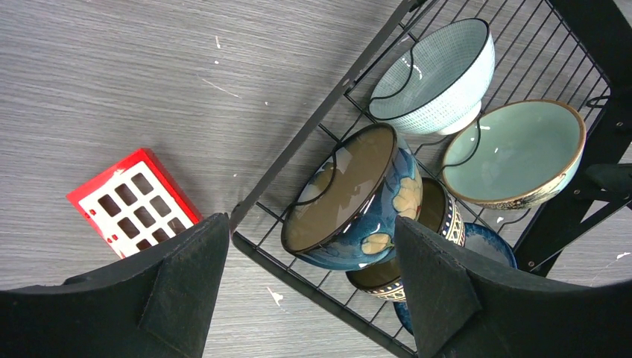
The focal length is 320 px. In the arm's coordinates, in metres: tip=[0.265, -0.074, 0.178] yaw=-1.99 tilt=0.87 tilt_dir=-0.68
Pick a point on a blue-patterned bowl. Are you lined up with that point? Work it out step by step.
Blue-patterned bowl: at (361, 190)
Going straight down, the gripper lands at: (262, 193)
Gap right in the picture ≈ 0.051 m
Gap up in the picture ≈ 0.009 m
Picture right, in the arm's axes = (cos(yaw), sin(yaw)) = (cos(-1.99), sin(-1.99)) = (-0.407, -0.913)
Picture up, in the arm's axes = (-sin(yaw), cos(yaw)) = (0.913, -0.407)
Move = gap right × picture right + gap up × picture up = 0.051 × (-0.407, -0.913) + 0.009 × (0.913, -0.407) = (-0.013, -0.050) m
Goal = tip + move = (0.265, -0.074) + (-0.013, -0.050) = (0.252, -0.124) m
Distance to move = √((-0.013)² + (-0.050)²) = 0.052 m
Lined up (within 0.02 m)? 0.052 ≥ 0.02, so no
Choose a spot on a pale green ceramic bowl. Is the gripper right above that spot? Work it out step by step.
Pale green ceramic bowl: at (521, 167)
Going straight down, the gripper lands at: (262, 193)
Gap right in the picture ≈ 0.231 m
Gap up in the picture ≈ 0.025 m
Picture right, in the arm's axes = (cos(yaw), sin(yaw)) = (cos(-1.99), sin(-1.99)) = (-0.407, -0.913)
Picture up, in the arm's axes = (-sin(yaw), cos(yaw)) = (0.913, -0.407)
Move = gap right × picture right + gap up × picture up = 0.231 × (-0.407, -0.913) + 0.025 × (0.913, -0.407) = (-0.071, -0.221) m
Goal = tip + move = (0.265, -0.074) + (-0.071, -0.221) = (0.194, -0.295) m
Distance to move = √((-0.071)² + (-0.221)²) = 0.232 m
Lined up (within 0.02 m)? 0.232 ≥ 0.02, so no
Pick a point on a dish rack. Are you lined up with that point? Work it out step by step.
Dish rack: at (563, 56)
Going straight down, the gripper lands at: (262, 193)
Gap right in the picture ≈ 0.366 m
Gap up in the picture ≈ 0.163 m
Picture right, in the arm's axes = (cos(yaw), sin(yaw)) = (cos(-1.99), sin(-1.99)) = (-0.407, -0.913)
Picture up, in the arm's axes = (-sin(yaw), cos(yaw)) = (0.913, -0.407)
Move = gap right × picture right + gap up × picture up = 0.366 × (-0.407, -0.913) + 0.163 × (0.913, -0.407) = (0.000, -0.400) m
Goal = tip + move = (0.265, -0.074) + (0.000, -0.400) = (0.265, -0.474) m
Distance to move = √(0.000² + (-0.400)²) = 0.400 m
Lined up (within 0.02 m)? 0.400 ≥ 0.02, so no
